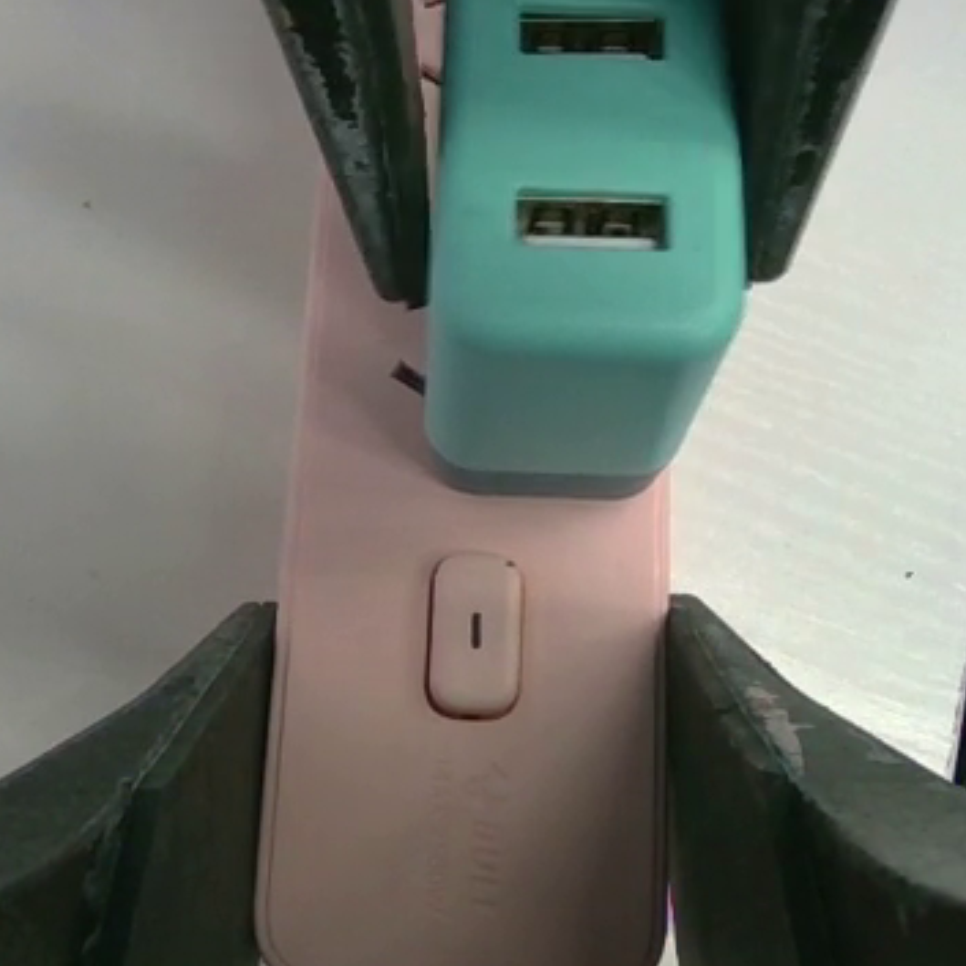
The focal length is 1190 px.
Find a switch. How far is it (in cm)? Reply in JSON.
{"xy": [480, 581], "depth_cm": 13.0}
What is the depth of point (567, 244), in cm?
9.5
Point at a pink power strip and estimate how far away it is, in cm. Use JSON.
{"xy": [463, 879], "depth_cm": 12.1}
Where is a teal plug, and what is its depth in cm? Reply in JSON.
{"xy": [592, 272], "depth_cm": 9.4}
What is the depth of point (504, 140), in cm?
9.7
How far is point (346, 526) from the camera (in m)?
0.132
